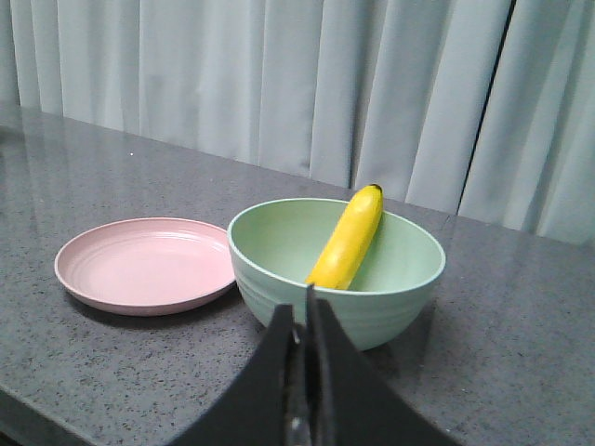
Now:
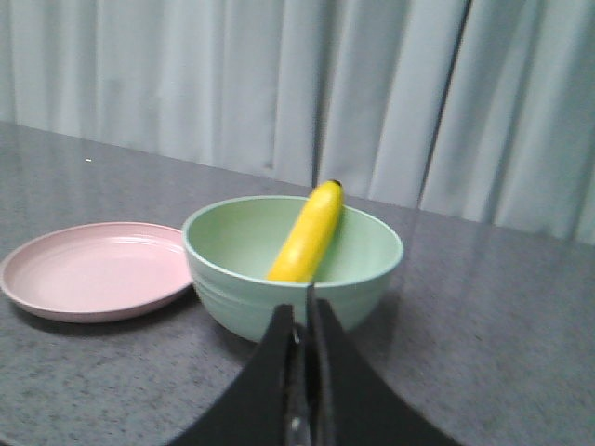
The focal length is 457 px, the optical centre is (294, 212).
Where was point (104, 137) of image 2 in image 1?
[146, 132]
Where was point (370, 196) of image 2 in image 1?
[407, 199]
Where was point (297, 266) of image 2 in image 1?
[337, 271]
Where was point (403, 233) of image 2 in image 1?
[442, 241]
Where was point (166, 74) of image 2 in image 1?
[209, 72]
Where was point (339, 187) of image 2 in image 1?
[380, 191]
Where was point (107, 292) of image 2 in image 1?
[154, 286]
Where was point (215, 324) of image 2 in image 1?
[257, 324]
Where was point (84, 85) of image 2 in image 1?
[128, 80]
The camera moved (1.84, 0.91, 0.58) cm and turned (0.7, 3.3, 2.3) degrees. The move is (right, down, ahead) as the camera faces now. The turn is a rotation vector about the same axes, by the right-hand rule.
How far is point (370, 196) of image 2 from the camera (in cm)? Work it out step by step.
Same point in image 1: (407, 199)
Lens distortion: small
With the camera's turn undone = (407, 199) rotated by (-0.7, -3.3, -2.3) degrees = (379, 201)
Parallax in x = 379 - 370 = 9 px, too small to triangulate
Estimated depth: about 84.3 cm
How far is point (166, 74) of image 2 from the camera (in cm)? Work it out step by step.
Same point in image 1: (209, 72)
Lens distortion: small
With the camera's turn undone = (209, 72) rotated by (-0.7, -3.3, -2.3) degrees = (176, 80)
Parallax in x = 176 - 166 = 10 px
Pixels from centre = 176 - 294 = -118 px
Depth = (focal length * move right - pixels from centre * move ahead) / parallax = (457 * 1.84 - (-118) * 0.58) / 10 = (840.88 - (-68.44)) / 10 = 909.32 / 10 = 90.9 cm
